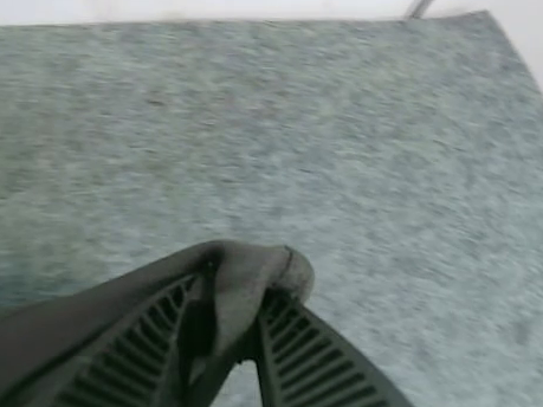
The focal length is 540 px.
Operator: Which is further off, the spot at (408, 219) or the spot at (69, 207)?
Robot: the spot at (408, 219)
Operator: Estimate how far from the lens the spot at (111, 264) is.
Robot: ~226mm
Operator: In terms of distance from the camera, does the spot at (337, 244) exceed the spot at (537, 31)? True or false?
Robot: false
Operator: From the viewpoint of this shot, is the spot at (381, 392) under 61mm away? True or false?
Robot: false
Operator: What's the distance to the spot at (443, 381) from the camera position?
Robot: ~239mm
